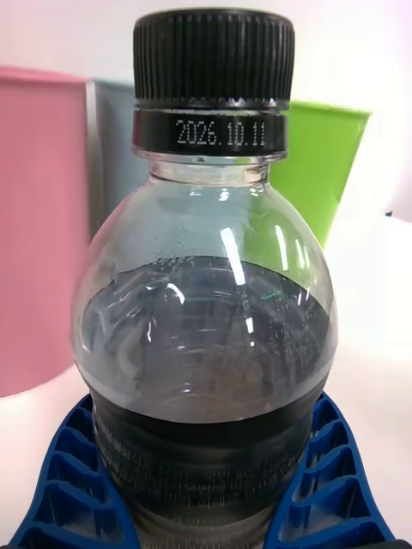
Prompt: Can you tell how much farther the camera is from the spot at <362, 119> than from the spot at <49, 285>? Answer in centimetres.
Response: 11.3

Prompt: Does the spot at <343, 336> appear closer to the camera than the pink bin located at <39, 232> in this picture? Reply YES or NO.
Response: NO

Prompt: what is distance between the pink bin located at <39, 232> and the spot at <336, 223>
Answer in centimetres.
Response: 63.1

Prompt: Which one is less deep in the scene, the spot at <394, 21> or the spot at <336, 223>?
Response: spot at <394, 21>

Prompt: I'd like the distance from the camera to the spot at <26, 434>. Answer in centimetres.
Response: 23.7

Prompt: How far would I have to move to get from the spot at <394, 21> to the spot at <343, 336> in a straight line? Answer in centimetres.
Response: 50.2

